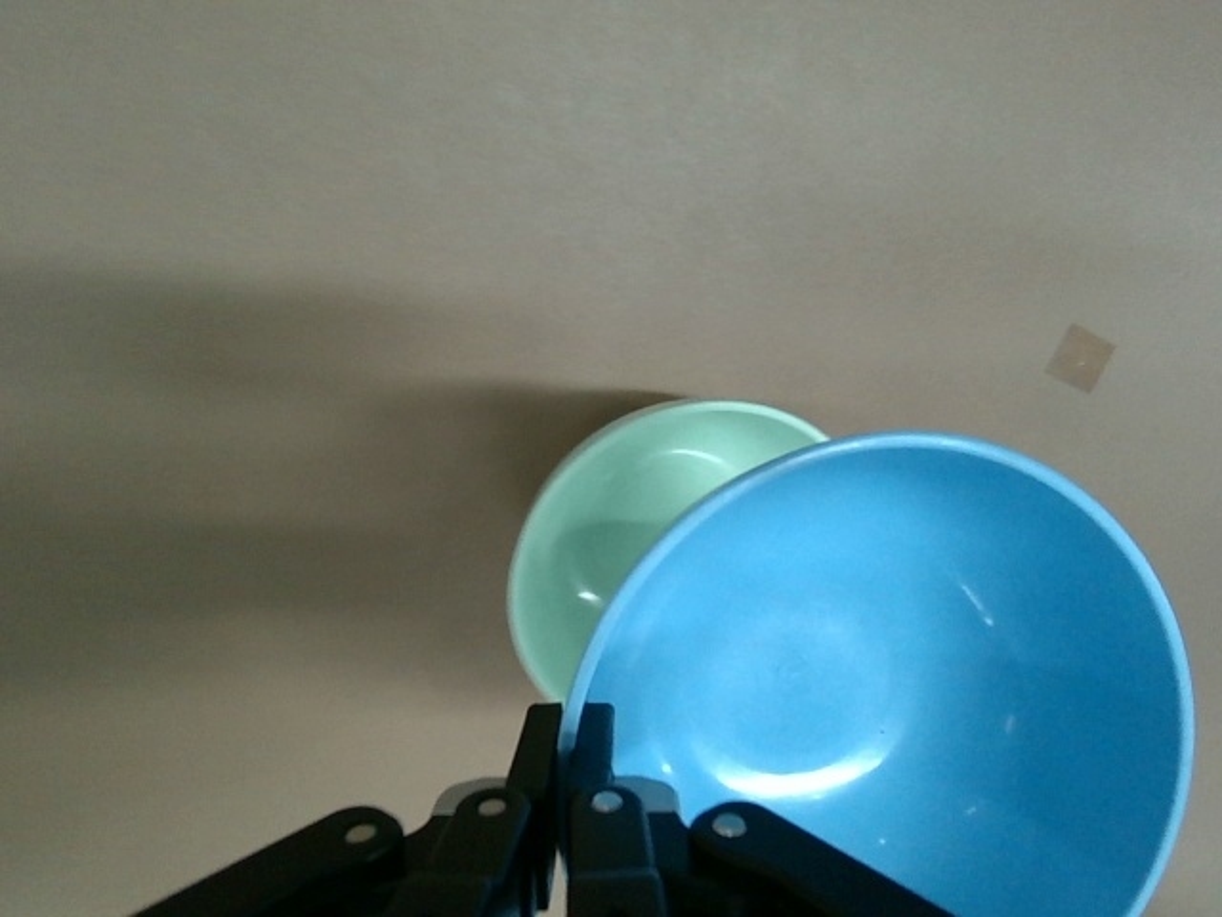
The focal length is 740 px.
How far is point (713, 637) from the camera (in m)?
0.18
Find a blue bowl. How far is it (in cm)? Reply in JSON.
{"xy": [898, 669], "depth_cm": 18.3}
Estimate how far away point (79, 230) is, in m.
0.23
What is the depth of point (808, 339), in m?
0.29
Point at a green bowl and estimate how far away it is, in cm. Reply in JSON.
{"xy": [640, 526], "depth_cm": 28.2}
